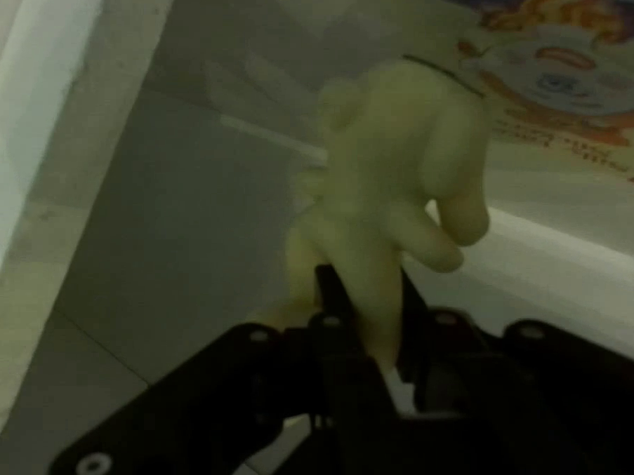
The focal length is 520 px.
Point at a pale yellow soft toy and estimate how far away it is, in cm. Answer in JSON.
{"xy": [373, 158], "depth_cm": 13.6}
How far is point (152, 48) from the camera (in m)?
0.189
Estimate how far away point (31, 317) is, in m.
0.191
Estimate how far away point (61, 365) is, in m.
0.670
